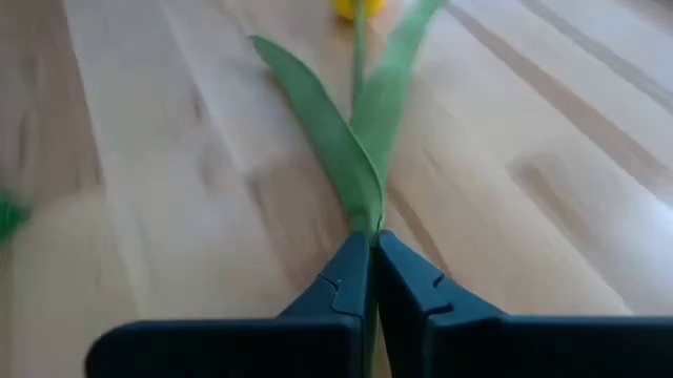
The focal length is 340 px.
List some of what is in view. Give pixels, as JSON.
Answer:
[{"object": "bloom", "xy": [358, 7]}]

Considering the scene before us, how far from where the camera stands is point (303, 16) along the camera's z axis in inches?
6.64

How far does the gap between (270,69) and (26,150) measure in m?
0.10

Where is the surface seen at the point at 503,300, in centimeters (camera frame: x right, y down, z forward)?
(4.9, 3.4, 10.5)

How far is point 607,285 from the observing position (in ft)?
0.36

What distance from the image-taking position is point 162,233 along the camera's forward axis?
0.364 ft

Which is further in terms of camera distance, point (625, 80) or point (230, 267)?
point (625, 80)

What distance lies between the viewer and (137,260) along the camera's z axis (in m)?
0.11

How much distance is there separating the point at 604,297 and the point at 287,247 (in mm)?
101

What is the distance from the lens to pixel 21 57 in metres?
0.15

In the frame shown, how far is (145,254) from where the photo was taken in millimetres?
107

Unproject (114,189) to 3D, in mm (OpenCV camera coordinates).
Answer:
(-79, 0, 118)

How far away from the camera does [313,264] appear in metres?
0.11

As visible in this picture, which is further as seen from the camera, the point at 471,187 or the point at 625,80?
the point at 625,80

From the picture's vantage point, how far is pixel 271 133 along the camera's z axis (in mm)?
132

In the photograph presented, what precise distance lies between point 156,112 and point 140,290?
7.0 cm

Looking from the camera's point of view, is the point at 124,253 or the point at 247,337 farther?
the point at 124,253

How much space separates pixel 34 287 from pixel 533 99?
0.19 metres
